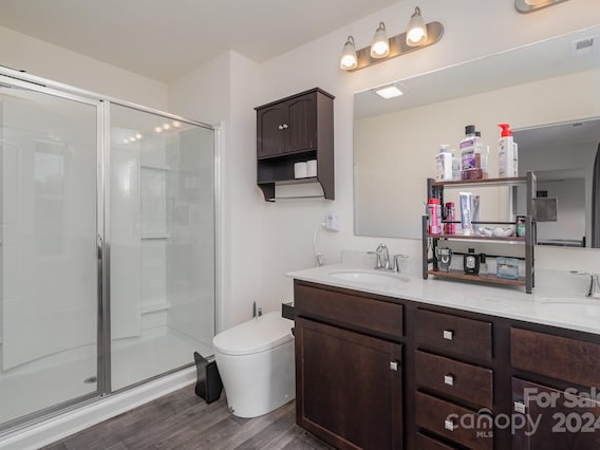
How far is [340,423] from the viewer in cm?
145

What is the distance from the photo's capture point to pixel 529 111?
1.45m

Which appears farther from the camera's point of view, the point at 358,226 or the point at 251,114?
the point at 251,114

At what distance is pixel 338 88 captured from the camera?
2122mm

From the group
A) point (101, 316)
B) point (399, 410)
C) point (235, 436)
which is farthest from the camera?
point (101, 316)

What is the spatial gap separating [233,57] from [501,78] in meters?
1.86

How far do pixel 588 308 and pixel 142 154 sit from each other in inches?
106

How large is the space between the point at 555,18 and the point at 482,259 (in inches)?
44.5

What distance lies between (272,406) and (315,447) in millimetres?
382

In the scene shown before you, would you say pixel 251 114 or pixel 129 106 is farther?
pixel 251 114

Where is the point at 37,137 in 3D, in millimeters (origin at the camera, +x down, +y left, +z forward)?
(-556, 1676, 1958)

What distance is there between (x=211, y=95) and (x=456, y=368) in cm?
254

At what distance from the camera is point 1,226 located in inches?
71.9

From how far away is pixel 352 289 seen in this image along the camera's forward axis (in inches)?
56.0

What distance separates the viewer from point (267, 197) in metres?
2.50

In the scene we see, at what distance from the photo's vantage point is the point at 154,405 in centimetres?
196

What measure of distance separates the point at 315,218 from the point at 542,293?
135 cm

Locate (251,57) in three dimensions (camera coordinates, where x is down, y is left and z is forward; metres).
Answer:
(-1.36, 0.39, 2.52)

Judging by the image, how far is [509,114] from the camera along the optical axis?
4.93 feet

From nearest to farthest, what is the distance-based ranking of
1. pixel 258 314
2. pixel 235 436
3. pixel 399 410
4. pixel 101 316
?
pixel 399 410 → pixel 235 436 → pixel 101 316 → pixel 258 314

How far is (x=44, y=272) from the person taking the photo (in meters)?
2.04

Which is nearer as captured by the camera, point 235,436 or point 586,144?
point 586,144

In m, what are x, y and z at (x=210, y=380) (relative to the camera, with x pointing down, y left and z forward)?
(1.00, 0.57, 1.98)
